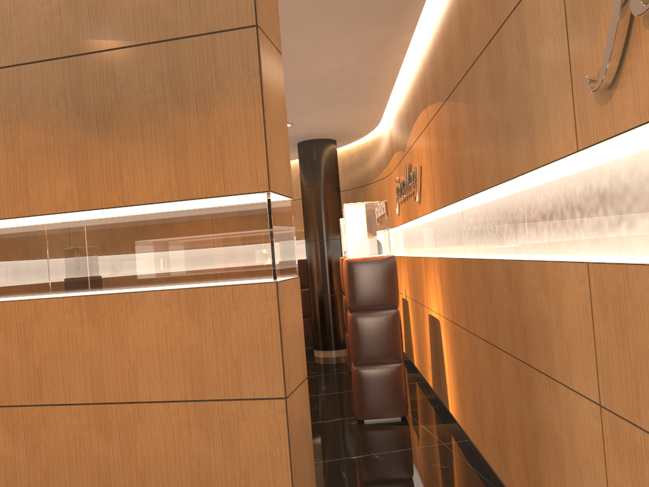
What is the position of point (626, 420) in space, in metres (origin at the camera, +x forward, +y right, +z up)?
(1.85, 0.99, -0.58)

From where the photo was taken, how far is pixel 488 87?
303 cm

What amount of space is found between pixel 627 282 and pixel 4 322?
107 inches

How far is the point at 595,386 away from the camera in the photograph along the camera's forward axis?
2044 millimetres

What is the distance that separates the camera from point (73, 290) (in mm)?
2696

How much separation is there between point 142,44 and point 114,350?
1.44 meters

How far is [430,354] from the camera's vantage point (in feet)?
18.6

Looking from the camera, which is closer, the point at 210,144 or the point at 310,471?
the point at 210,144

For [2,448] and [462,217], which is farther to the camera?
[462,217]

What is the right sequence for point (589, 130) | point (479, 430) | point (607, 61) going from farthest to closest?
point (479, 430) > point (589, 130) > point (607, 61)

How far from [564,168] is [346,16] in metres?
2.57

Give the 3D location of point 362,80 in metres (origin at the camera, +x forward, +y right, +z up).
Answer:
(5.81, 0.40, 1.68)

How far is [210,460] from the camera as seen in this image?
2551 millimetres

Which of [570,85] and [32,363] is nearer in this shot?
[570,85]

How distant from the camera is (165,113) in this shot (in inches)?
102

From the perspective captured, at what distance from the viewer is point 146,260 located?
262 cm

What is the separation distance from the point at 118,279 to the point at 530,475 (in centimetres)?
226

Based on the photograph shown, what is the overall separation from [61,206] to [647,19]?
97.9 inches

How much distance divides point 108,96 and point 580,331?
2304mm

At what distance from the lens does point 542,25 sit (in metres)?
2.26

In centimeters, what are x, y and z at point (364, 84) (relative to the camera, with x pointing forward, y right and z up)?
(593, 42, 168)

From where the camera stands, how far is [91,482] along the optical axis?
267 cm

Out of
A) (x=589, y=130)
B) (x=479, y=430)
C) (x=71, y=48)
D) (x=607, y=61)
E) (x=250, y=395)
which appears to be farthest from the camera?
(x=479, y=430)
